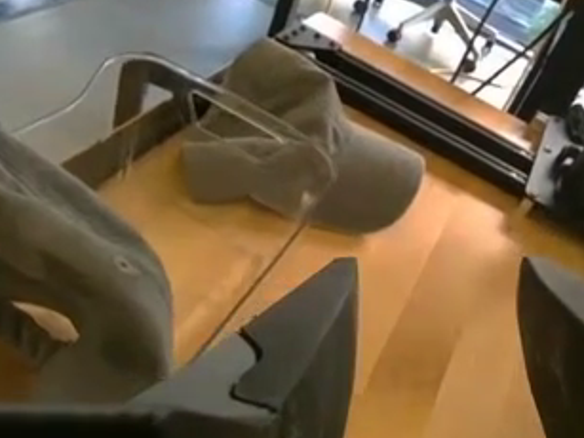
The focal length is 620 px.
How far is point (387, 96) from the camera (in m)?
0.710
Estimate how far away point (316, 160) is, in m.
0.422
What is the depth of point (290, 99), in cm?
55.3
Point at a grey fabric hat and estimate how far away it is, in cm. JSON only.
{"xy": [246, 164], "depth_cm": 46.0}
